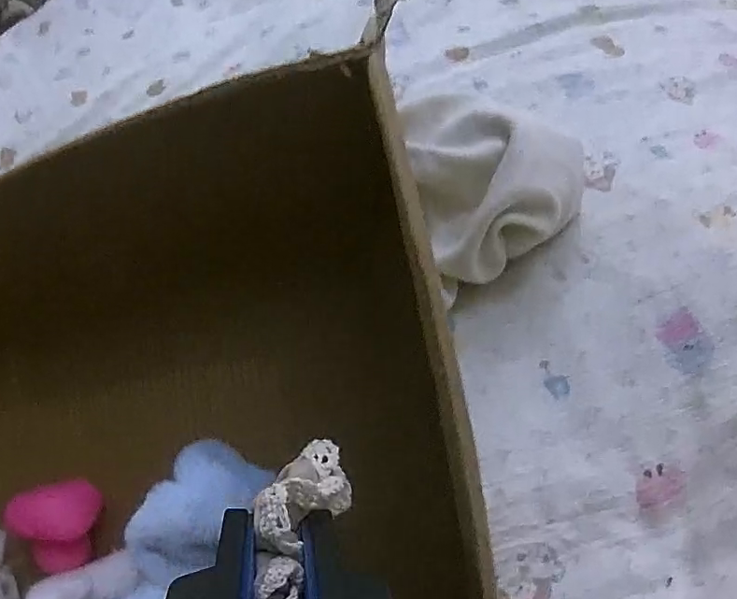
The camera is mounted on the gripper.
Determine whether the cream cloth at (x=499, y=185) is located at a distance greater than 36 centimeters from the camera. no
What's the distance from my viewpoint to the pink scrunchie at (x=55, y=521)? 19.2 centimeters
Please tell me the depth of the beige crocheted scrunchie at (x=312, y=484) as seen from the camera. 12.0 centimeters
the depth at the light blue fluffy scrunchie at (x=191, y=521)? 14.8 centimeters
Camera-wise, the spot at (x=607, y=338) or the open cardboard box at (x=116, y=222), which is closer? the open cardboard box at (x=116, y=222)
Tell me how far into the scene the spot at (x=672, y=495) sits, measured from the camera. 20.4 centimeters
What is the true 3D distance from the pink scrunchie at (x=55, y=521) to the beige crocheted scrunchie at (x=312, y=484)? 14.1 centimeters
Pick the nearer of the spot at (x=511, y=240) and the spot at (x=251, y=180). the spot at (x=251, y=180)
